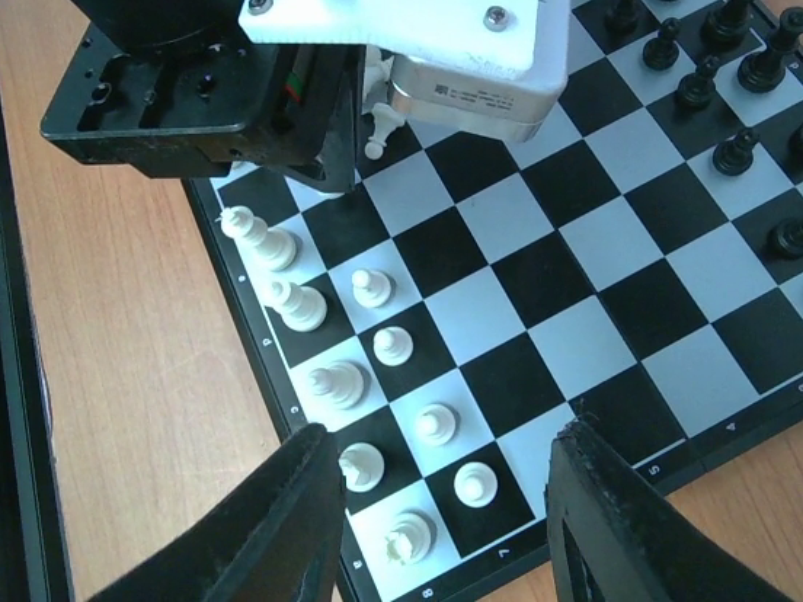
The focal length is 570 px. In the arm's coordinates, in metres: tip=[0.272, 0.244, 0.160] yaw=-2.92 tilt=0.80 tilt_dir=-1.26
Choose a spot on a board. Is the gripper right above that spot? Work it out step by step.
Board: pixel (579, 268)
Where the gripper would land: (477, 455)
Error right in the picture ~ 0.043 m
Error up in the picture ~ 0.074 m
Picture right, in the arm's axes = (cos(yaw), sin(yaw)) = (cos(-2.92), sin(-2.92)) = (-0.976, -0.220)
Picture up, in the arm's axes = (-sin(yaw), cos(yaw)) = (0.220, -0.976)
Move = error right * picture right + error up * picture up = 0.043 * (-0.976, -0.220) + 0.074 * (0.220, -0.976) = (-0.026, -0.082) m
Goal = tip + move = (0.272, 0.244) + (-0.026, -0.082) = (0.246, 0.162) m
Distance to move = sqrt((-0.026)**2 + (-0.082)**2) = 0.086 m
Lined up (within 0.02 m)? 0.086 >= 0.02, so no
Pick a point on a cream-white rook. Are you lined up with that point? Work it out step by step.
Cream-white rook: pixel (272, 246)
Where the gripper would land: (477, 455)
Error right in the picture ~ -0.085 m
Error up in the picture ~ 0.083 m
Picture right, in the arm's axes = (cos(yaw), sin(yaw)) = (cos(-2.92), sin(-2.92)) = (-0.976, -0.220)
Picture up, in the arm's axes = (-sin(yaw), cos(yaw)) = (0.220, -0.976)
Move = error right * picture right + error up * picture up = -0.085 * (-0.976, -0.220) + 0.083 * (0.220, -0.976) = (0.101, -0.062) m
Goal = tip + move = (0.272, 0.244) + (0.101, -0.062) = (0.373, 0.182) m
Distance to move = sqrt(0.101**2 + (-0.062)**2) = 0.119 m
Lined up (within 0.02 m)? 0.119 >= 0.02, so no
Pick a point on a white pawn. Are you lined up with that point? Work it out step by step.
White pawn: pixel (373, 288)
Where the gripper would land: (477, 455)
Error right in the picture ~ -0.042 m
Error up in the picture ~ 0.065 m
Picture right, in the arm's axes = (cos(yaw), sin(yaw)) = (cos(-2.92), sin(-2.92)) = (-0.976, -0.220)
Picture up, in the arm's axes = (-sin(yaw), cos(yaw)) = (0.220, -0.976)
Move = error right * picture right + error up * picture up = -0.042 * (-0.976, -0.220) + 0.065 * (0.220, -0.976) = (0.055, -0.054) m
Goal = tip + move = (0.272, 0.244) + (0.055, -0.054) = (0.327, 0.190) m
Distance to move = sqrt(0.055**2 + (-0.054)**2) = 0.077 m
Lined up (within 0.02 m)? 0.077 >= 0.02, so no
